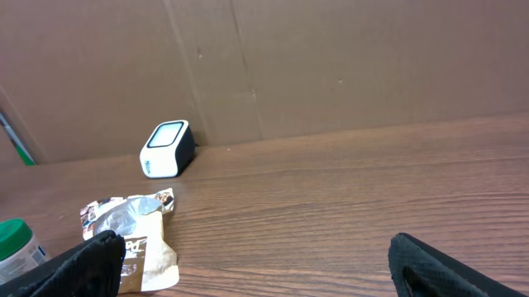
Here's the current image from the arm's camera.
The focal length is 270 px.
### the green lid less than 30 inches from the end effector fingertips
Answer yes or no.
yes

